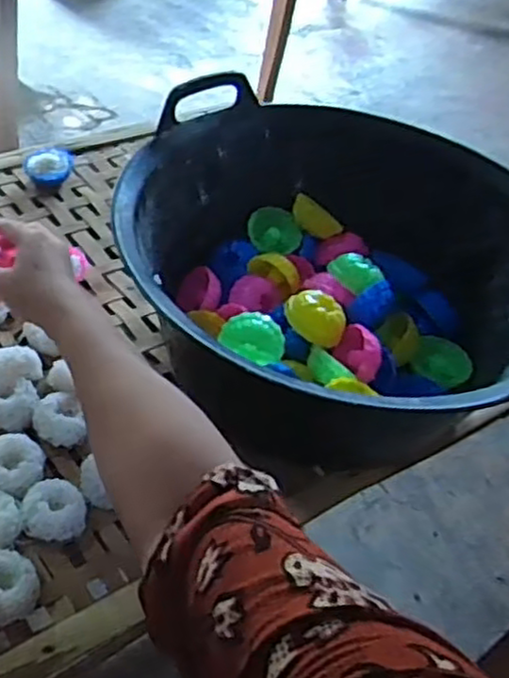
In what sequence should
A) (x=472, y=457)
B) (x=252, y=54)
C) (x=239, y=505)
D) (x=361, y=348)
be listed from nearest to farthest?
(x=239, y=505) < (x=361, y=348) < (x=472, y=457) < (x=252, y=54)

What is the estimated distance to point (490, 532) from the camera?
3.389 feet

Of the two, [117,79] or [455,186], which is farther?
[117,79]

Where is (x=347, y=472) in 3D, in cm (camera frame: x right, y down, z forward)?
(8.2, 12.3, 68.1)

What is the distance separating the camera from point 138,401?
0.464 meters

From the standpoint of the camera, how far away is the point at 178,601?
1.196 feet

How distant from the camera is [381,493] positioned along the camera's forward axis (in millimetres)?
1047

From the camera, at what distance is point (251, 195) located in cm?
79.2

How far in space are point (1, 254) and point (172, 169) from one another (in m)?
0.201

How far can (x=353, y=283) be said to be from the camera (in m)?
0.712

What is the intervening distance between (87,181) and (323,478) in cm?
48.9

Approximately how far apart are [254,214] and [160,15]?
1.464 metres

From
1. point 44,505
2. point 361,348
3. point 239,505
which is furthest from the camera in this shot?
point 361,348

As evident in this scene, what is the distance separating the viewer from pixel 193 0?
2.145 metres

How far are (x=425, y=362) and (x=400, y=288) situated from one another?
102 millimetres

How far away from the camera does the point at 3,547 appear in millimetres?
531

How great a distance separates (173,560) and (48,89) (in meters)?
1.552

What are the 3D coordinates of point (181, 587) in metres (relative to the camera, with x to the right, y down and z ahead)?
(-0.038, 0.126, 0.364)

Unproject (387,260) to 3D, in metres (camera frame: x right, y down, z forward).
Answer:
(0.139, -0.085, 0.793)

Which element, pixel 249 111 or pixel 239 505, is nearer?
pixel 239 505

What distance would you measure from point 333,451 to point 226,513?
30.0cm

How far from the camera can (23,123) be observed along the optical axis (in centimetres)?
156.9

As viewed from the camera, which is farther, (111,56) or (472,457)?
(111,56)
